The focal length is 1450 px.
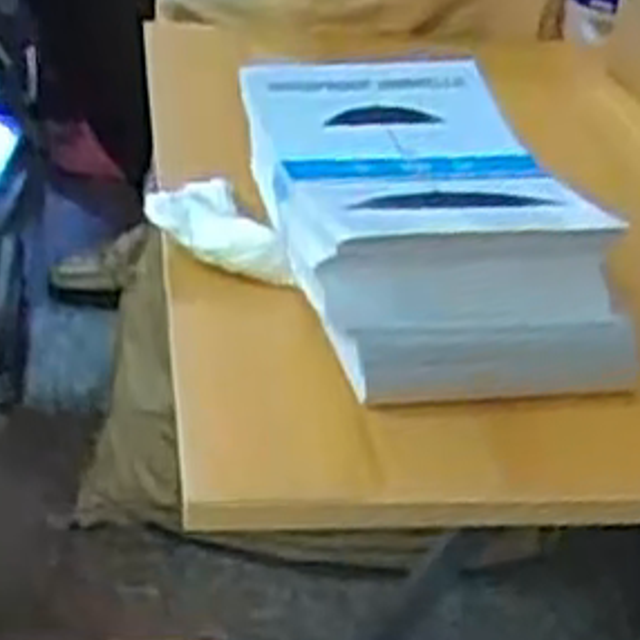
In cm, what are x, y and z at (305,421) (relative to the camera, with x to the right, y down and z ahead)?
(-0.8, 5.3, 75.0)

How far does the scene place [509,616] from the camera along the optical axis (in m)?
1.256

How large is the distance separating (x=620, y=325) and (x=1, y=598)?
916 millimetres

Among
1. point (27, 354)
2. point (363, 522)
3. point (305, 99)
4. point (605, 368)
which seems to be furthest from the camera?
point (27, 354)

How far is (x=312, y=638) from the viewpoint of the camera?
1258 millimetres

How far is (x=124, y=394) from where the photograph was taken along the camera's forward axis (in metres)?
1.365

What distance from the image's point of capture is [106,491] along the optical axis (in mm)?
1394

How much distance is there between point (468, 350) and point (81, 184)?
5.108 ft

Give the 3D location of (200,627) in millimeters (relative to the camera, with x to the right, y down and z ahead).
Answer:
(-112, 287, 1343)

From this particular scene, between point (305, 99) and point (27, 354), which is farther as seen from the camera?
point (27, 354)

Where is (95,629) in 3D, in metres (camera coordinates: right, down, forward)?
(-0.212, 0.292, 1.360)

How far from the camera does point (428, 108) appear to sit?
0.712 meters

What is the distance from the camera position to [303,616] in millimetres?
1274

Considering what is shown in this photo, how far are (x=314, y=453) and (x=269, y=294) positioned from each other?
4.33 inches

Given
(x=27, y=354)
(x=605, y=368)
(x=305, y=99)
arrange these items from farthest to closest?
(x=27, y=354)
(x=305, y=99)
(x=605, y=368)

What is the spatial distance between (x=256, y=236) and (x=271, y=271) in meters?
0.019

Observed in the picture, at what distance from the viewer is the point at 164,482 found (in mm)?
1378

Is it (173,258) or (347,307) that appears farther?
(173,258)

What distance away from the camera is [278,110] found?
0.691 metres

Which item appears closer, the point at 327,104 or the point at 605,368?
the point at 605,368

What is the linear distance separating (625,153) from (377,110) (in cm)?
57.4

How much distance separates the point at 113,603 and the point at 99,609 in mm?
14
